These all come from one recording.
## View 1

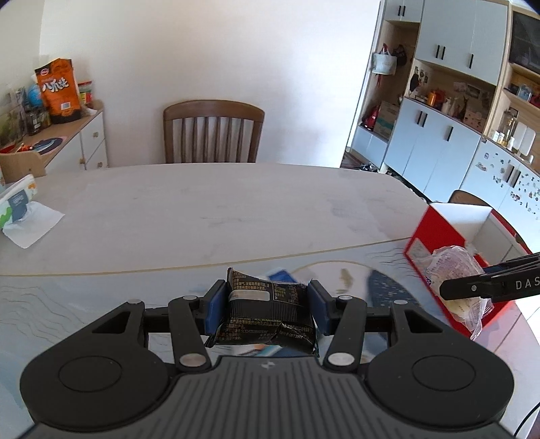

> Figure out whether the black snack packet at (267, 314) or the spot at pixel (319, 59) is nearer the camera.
the black snack packet at (267, 314)
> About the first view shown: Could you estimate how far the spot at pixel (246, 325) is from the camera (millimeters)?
120 millimeters
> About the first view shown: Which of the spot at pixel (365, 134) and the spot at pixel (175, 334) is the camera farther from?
the spot at pixel (365, 134)
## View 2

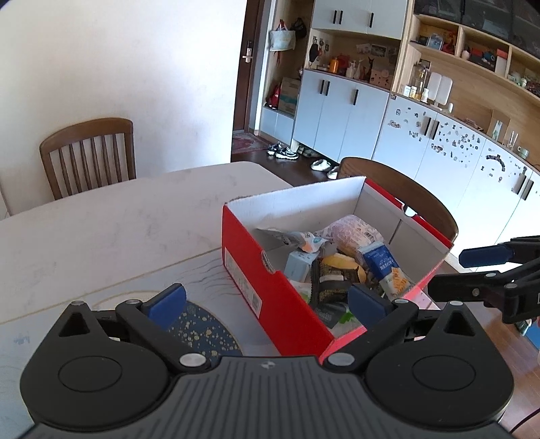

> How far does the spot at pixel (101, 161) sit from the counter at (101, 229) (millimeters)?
787 millimeters
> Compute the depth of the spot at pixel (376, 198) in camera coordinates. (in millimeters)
420 millimeters
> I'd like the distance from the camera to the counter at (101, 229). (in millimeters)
390 millimeters
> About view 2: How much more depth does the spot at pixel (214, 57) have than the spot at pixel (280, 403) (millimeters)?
966 millimeters
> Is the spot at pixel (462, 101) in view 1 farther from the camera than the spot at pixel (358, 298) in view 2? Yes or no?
yes
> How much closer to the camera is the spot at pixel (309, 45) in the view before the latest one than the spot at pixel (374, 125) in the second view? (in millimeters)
855 millimeters
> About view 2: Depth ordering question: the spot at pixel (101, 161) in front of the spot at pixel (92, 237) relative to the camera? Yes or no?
no
